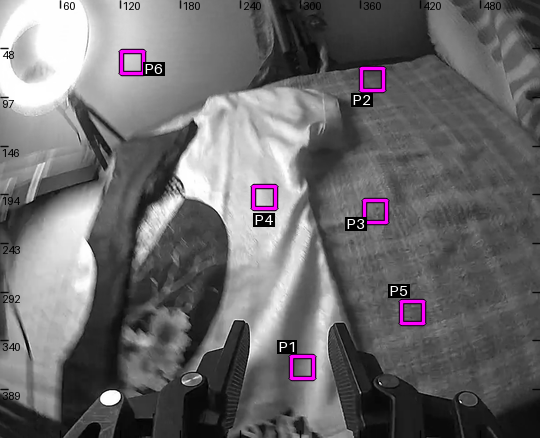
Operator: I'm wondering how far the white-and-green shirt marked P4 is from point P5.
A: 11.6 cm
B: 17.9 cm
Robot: B
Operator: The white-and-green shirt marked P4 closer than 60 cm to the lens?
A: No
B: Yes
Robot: B
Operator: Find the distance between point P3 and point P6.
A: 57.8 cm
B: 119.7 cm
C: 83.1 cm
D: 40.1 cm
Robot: A
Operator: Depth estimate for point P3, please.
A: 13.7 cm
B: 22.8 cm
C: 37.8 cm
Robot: B
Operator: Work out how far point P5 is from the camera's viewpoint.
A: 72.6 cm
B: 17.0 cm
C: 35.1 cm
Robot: B
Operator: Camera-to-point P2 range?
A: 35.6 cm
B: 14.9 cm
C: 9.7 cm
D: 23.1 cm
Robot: A
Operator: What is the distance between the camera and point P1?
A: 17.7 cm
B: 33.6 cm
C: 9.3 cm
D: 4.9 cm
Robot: A
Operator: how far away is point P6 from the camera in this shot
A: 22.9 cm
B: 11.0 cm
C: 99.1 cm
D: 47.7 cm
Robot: D
